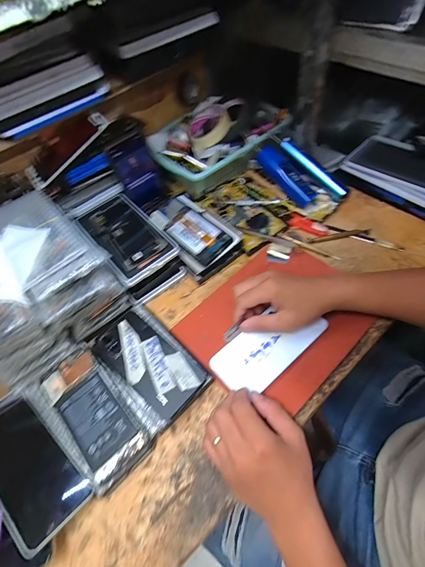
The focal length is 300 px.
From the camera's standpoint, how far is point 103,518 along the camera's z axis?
329 millimetres

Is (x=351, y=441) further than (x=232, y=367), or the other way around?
(x=351, y=441)

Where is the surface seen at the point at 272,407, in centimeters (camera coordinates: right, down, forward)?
(6.7, 13.9, 33.3)

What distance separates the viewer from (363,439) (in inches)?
18.94

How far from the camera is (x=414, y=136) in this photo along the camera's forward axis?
0.541 meters

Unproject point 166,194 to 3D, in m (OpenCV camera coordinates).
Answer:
(-0.092, -0.179, 0.595)

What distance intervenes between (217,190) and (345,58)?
27.5cm

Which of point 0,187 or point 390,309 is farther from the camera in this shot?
point 0,187

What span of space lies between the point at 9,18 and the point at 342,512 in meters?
0.646

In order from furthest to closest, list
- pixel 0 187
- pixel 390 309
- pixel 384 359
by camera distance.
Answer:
pixel 384 359 → pixel 0 187 → pixel 390 309

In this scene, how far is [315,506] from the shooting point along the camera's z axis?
0.286 meters

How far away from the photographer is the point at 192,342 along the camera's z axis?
42.5 centimetres

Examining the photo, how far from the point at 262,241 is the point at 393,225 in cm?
22.1

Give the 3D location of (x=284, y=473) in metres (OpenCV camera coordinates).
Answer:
(0.069, 0.183, 0.287)

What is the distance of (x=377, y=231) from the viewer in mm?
498

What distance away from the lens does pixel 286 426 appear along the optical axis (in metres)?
0.321

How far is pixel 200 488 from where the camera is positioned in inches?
13.07

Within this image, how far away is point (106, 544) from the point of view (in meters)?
0.315

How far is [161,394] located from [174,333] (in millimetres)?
92

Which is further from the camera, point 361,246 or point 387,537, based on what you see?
point 361,246

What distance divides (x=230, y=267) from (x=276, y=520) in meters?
0.331

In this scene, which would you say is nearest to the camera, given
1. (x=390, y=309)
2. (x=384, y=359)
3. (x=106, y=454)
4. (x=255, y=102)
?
(x=106, y=454)

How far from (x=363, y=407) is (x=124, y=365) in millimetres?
404
